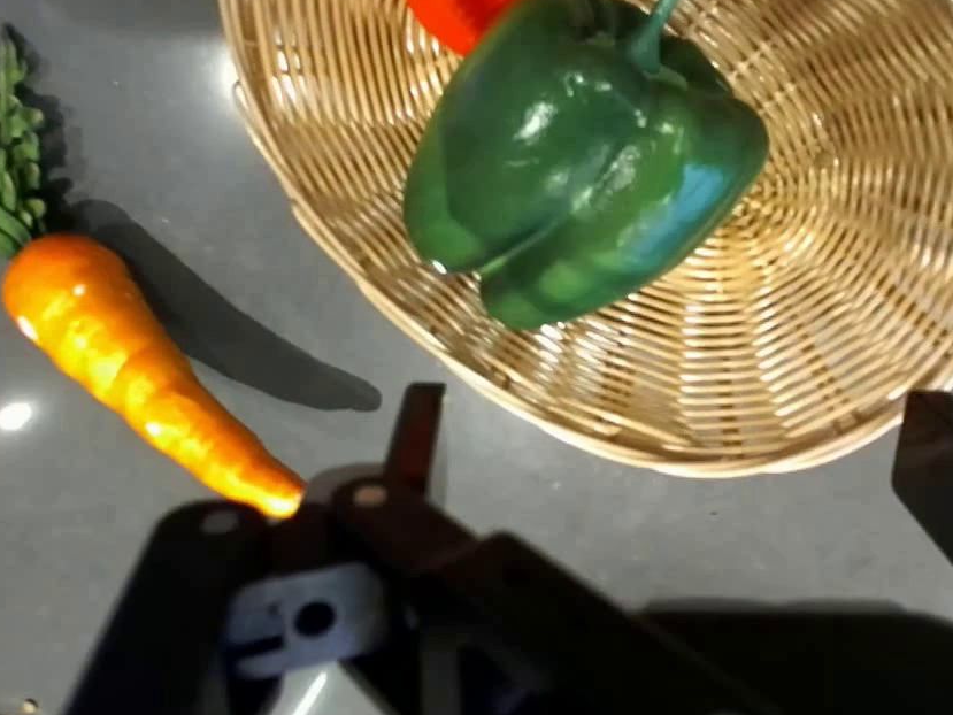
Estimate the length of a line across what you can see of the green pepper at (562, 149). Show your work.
True span ≈ 9.2 cm
Opposite edges: (405, 224), (720, 75)
Span in the image = sqrt((720 - 405)^2 + (224 - 75)^2) = 348 px
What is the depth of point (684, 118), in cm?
19.0
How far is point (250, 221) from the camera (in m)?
0.30
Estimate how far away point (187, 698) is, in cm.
7.9
